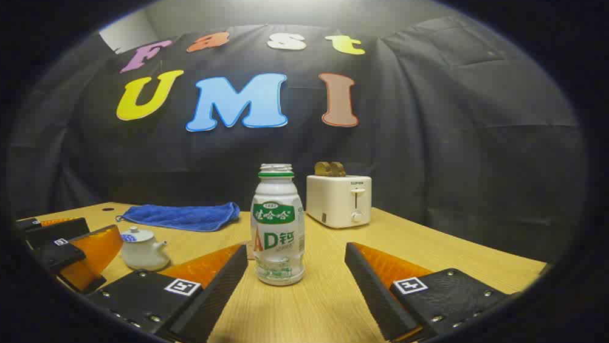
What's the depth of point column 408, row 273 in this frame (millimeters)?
About 80 millimeters
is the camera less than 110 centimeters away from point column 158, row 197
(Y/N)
Y
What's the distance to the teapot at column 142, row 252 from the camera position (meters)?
About 0.134 meters
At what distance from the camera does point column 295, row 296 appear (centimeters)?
About 16.1 centimeters
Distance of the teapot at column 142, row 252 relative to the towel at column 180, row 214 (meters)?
About 0.258 meters
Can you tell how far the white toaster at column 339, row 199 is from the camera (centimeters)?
About 42.2 centimeters
